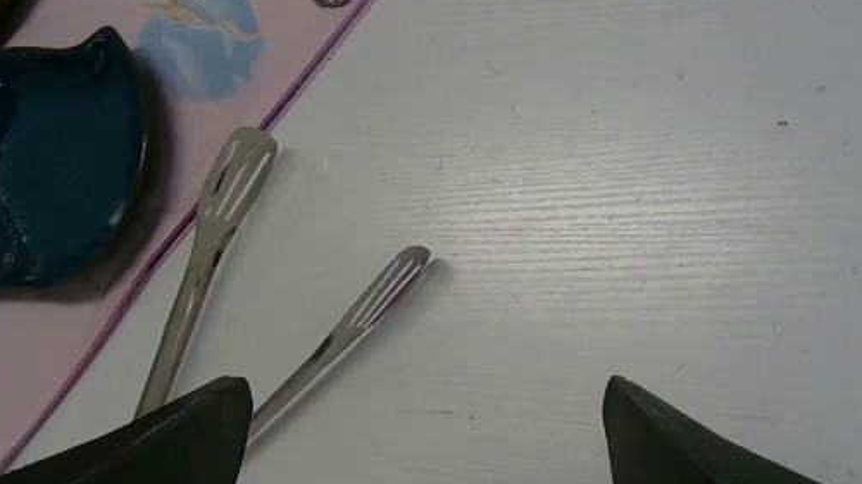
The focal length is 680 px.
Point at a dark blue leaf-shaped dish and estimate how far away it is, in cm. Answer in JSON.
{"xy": [23, 161], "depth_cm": 41.3}
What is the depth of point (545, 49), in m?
0.340
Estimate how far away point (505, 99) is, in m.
0.345
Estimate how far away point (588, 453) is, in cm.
32.4
